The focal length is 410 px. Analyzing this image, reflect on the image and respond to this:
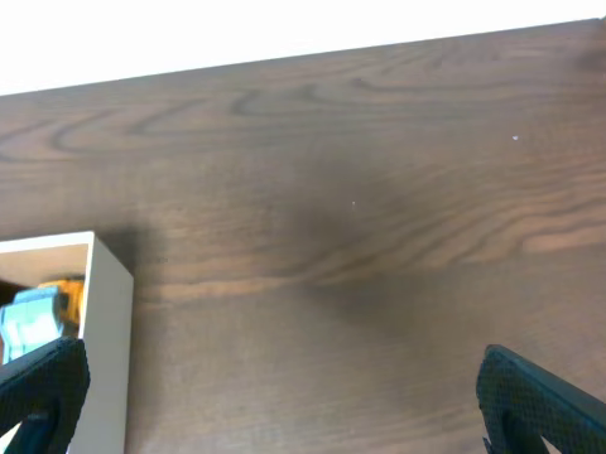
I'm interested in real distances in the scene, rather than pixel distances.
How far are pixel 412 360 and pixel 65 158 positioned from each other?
0.459 m

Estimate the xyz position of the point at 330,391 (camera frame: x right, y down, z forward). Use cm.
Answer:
(2.4, 14.7, 36.9)

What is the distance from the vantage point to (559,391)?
7.2 centimetres

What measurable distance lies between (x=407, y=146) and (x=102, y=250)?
35.8 centimetres

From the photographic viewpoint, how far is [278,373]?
37.5 cm

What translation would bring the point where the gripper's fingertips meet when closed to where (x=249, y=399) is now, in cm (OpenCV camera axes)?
(-4.2, 12.0, 26.9)

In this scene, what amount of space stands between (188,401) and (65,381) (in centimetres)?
30.5

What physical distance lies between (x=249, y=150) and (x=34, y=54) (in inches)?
11.79

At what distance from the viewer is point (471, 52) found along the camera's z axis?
58.5 centimetres

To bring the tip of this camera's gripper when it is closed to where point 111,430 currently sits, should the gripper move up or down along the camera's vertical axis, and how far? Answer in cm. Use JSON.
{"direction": "down", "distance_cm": 12.9}

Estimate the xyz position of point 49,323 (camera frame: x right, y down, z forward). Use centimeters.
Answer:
(-20.1, 7.7, 31.2)

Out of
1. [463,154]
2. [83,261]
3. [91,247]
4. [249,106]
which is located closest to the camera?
[91,247]

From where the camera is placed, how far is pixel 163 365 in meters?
0.376

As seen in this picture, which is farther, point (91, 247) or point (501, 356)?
point (91, 247)

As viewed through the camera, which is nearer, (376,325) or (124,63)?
(376,325)

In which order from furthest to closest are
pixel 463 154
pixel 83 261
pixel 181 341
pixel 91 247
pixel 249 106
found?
pixel 249 106 > pixel 463 154 > pixel 181 341 > pixel 83 261 > pixel 91 247

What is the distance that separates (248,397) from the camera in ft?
1.194

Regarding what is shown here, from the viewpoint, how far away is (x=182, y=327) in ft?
1.292

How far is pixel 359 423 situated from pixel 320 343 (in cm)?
7.5

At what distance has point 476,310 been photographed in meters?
0.407

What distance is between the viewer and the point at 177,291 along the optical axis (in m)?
0.411

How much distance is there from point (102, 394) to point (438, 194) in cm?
38.5

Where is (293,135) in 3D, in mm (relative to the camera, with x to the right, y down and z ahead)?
(-12, -114, 510)

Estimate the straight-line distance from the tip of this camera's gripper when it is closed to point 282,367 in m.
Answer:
0.299

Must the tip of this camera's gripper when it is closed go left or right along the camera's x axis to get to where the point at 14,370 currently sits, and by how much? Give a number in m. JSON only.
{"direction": "left", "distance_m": 0.050}

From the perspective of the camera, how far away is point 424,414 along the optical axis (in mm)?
361
